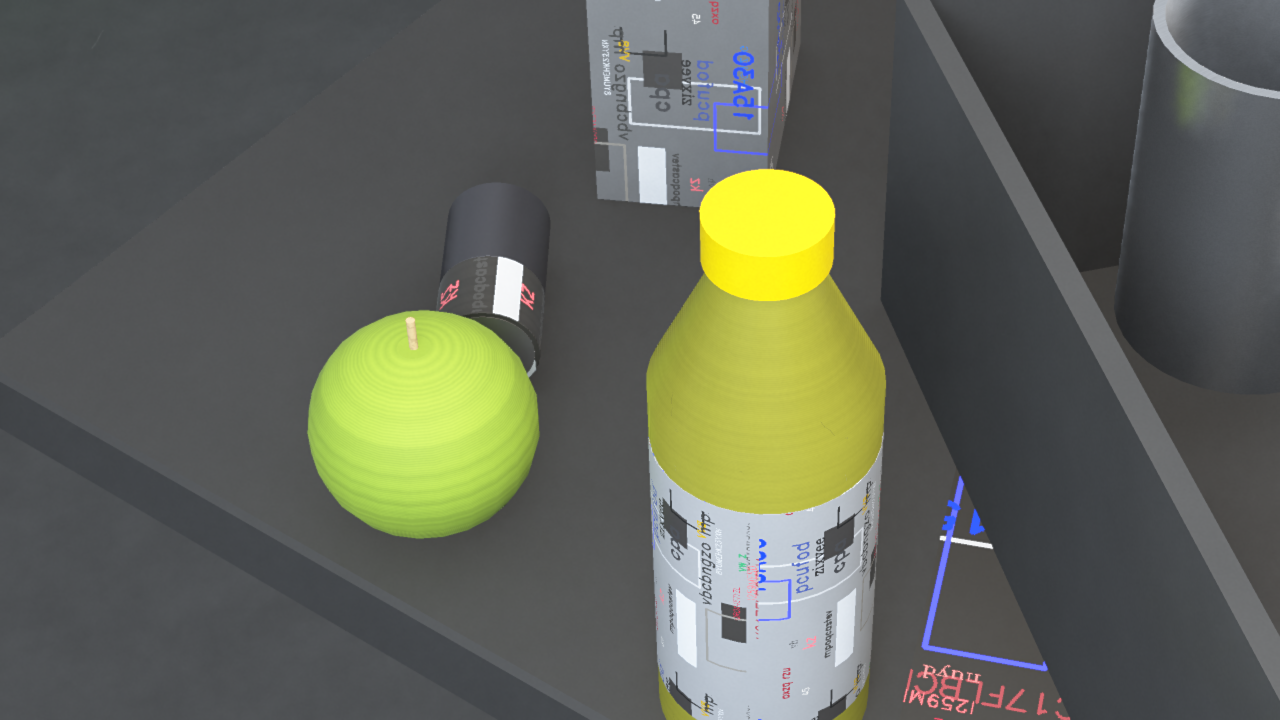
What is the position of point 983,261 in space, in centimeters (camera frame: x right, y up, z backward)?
(9.2, 2.6, -63.8)

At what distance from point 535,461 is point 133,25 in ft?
5.40

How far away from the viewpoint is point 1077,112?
0.71m

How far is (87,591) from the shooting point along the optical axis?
1747 mm

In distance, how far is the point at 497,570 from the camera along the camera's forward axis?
0.68 metres

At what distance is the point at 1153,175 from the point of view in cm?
61.0

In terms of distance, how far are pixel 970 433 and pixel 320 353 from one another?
20.7 cm

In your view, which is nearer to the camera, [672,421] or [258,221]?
[672,421]

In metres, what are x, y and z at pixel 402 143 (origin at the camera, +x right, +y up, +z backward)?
(-0.082, 0.075, -0.821)

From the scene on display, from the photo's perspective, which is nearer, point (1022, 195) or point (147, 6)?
point (1022, 195)

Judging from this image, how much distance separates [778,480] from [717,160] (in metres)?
0.25

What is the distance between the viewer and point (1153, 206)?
61.5 centimetres

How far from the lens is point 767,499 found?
0.55 metres

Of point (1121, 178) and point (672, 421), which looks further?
point (1121, 178)

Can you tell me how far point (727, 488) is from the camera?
552 millimetres

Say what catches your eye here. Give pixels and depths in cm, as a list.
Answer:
- bottle (765, 468): 54.5 cm

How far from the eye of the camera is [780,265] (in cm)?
52.0

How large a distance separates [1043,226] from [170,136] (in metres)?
1.63
